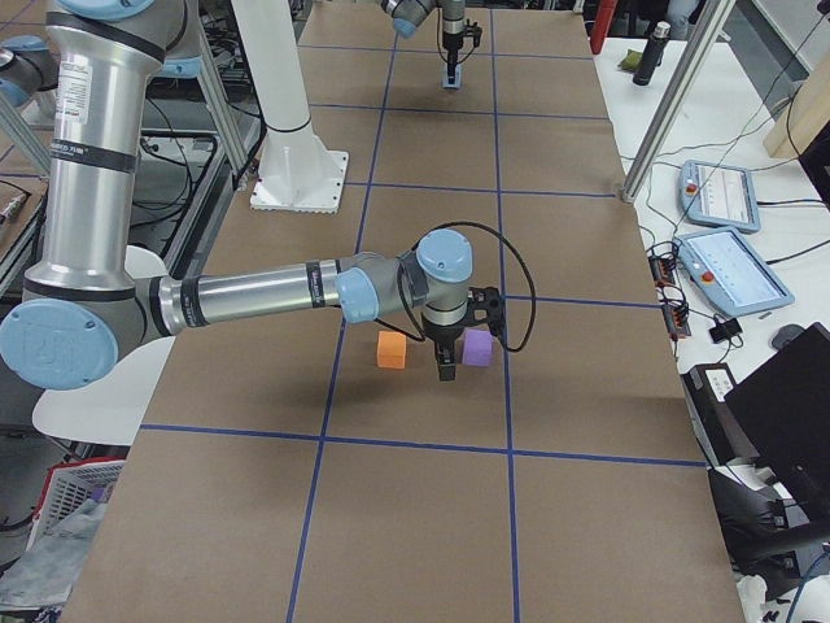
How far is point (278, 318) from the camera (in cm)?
118.7
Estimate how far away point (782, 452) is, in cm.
90.5
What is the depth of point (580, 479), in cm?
97.1
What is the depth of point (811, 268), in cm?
142.2
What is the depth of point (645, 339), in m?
1.159
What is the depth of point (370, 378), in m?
1.095
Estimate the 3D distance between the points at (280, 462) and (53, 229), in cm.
61.7
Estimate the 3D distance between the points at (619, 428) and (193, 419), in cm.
92.1
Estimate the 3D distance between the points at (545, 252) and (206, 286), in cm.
90.6
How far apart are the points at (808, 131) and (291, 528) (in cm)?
200.7
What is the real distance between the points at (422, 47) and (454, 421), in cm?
158.9
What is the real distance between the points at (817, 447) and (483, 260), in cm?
78.2
